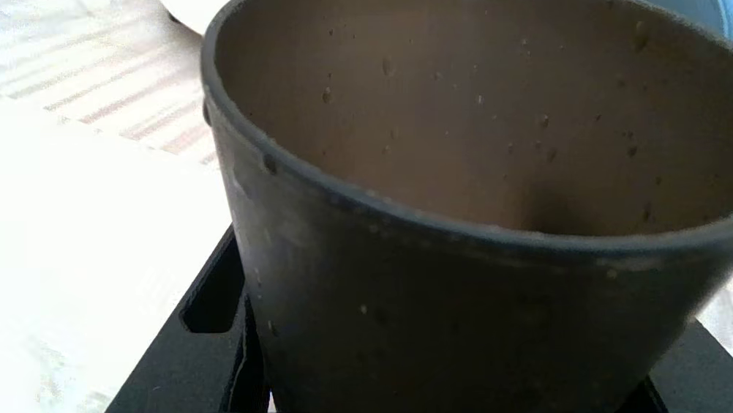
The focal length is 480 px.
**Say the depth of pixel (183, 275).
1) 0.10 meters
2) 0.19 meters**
2) 0.19 meters

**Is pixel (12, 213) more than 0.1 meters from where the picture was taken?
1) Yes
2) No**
1) Yes

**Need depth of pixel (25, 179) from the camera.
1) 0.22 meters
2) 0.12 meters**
1) 0.22 meters

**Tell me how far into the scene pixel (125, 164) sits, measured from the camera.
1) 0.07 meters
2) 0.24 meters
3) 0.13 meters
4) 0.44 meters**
2) 0.24 meters

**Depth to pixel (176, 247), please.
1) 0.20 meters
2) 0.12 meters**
1) 0.20 meters

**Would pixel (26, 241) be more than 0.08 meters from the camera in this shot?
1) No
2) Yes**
2) Yes

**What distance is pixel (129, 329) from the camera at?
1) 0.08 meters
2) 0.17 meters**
2) 0.17 meters

